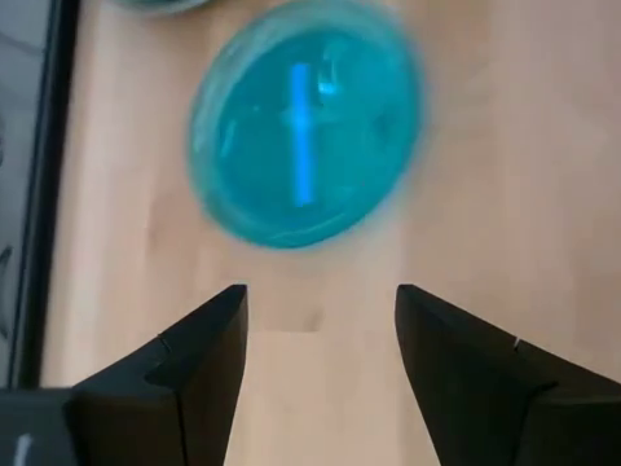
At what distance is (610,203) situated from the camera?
192 mm

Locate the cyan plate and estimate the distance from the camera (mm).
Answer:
[305, 123], 262 mm

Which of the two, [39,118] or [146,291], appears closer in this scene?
[146,291]

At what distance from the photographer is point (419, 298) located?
0.321ft

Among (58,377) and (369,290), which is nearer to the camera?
(369,290)

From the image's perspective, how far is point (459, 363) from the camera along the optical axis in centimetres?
7.8

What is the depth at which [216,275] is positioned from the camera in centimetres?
27.5

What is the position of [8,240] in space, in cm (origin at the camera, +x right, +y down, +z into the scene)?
(-147.3, 3.4, 194.0)

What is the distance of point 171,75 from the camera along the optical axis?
317mm

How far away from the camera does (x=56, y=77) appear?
1.188ft

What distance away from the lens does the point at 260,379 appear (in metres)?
0.252

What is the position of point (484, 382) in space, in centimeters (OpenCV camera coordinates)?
(2.9, 2.5, 7.1)

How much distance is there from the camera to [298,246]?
24.7 centimetres

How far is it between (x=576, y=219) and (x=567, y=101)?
0.185 feet

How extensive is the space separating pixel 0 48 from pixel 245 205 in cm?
275.0

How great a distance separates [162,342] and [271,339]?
0.187 metres

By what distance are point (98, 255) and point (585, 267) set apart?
1.055ft

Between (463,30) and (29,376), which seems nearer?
(463,30)
